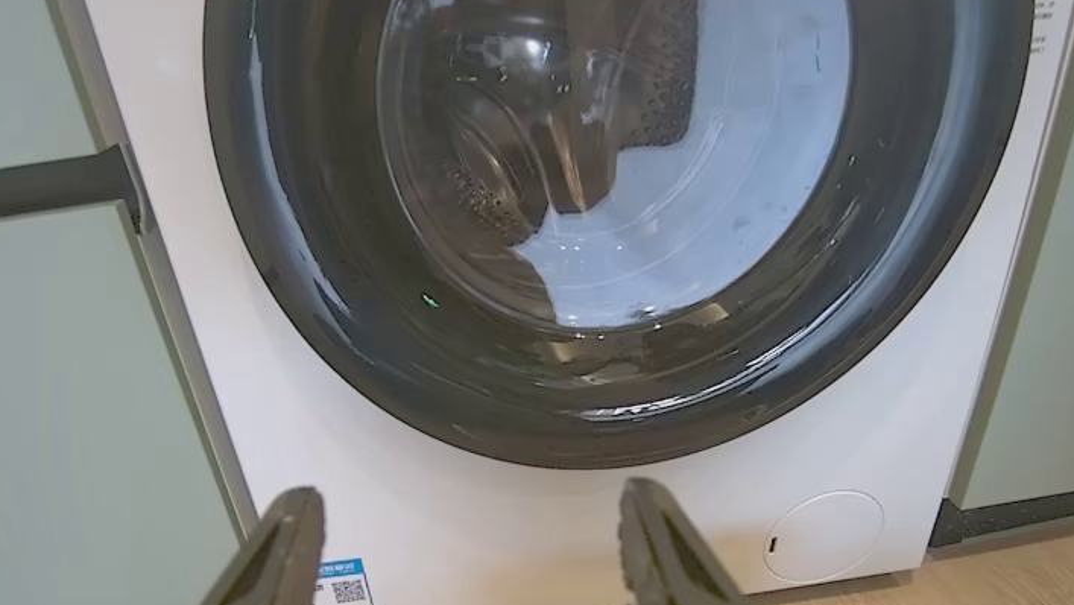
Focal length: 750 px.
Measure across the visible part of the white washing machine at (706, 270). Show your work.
Real size ≈ 60.0 cm
Endpoints: (170, 270), (1009, 270)
Size in pixels = 1009 - 170 = 839 px
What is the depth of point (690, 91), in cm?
47.5
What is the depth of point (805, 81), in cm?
46.7
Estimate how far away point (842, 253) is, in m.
0.496
